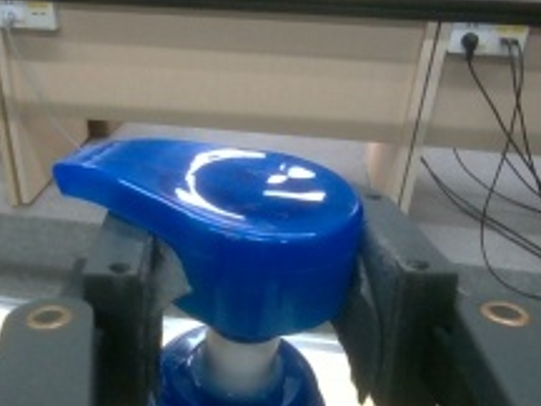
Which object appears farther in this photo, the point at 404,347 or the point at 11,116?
the point at 11,116

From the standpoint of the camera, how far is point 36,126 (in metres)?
1.59

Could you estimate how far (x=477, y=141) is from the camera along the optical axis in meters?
1.50

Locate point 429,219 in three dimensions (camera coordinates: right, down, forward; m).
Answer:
(0.505, 0.051, 1.844)

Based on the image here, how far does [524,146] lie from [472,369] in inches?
60.76

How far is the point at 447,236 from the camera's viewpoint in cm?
177.0

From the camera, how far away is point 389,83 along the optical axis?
1.45 metres

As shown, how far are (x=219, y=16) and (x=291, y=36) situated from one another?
19.1 cm

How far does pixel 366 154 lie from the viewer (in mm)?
2072

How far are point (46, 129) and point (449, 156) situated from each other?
1.40m

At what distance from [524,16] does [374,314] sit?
96.1 centimetres

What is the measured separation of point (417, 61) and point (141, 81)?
72.1cm

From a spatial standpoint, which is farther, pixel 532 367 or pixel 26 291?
pixel 26 291

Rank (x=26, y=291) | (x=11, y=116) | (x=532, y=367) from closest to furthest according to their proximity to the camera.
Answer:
(x=532, y=367) < (x=26, y=291) < (x=11, y=116)

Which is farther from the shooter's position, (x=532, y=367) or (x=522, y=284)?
(x=522, y=284)

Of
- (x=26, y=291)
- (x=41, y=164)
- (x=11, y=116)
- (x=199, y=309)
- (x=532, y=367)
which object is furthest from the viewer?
(x=41, y=164)

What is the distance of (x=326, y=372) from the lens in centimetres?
41.5

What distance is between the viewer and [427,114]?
147.2 centimetres

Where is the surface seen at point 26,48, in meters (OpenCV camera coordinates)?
(-0.680, -0.430, 1.430)

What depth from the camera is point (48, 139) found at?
1.64m

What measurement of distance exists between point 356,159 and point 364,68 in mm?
738

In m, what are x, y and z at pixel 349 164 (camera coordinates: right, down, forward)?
(0.288, -0.147, 2.098)

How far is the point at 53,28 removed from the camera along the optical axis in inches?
54.92
